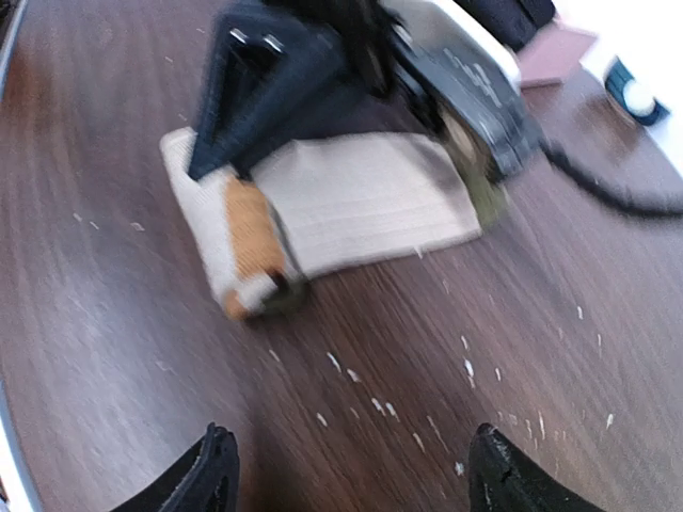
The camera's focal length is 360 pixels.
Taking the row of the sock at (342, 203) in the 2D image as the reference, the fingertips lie below it.
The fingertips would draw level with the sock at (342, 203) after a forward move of 108 millimeters.
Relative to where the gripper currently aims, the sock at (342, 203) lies 4 millimeters to the left and 39 millimeters up.
